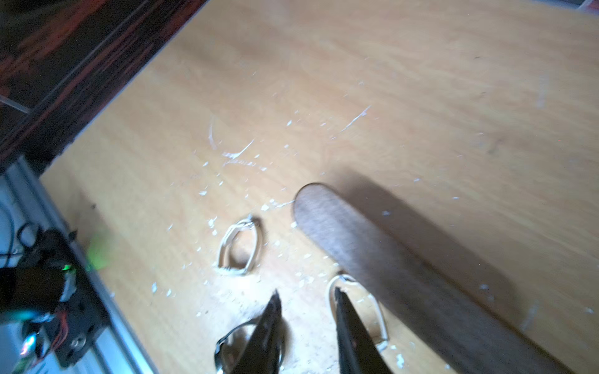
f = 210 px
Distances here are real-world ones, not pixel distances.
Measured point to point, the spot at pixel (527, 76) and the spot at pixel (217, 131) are 0.453 m apart.
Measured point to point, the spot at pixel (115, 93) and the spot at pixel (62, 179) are 0.184 m apart.
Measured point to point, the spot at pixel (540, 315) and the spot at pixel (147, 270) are 0.465 m apart.
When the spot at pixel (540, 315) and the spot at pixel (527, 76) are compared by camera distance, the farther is the spot at pixel (527, 76).
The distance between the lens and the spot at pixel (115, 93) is 0.439 m.
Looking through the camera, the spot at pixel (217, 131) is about 0.352 m away.
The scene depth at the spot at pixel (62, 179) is 0.389 m.
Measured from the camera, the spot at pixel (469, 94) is 0.289 m away.
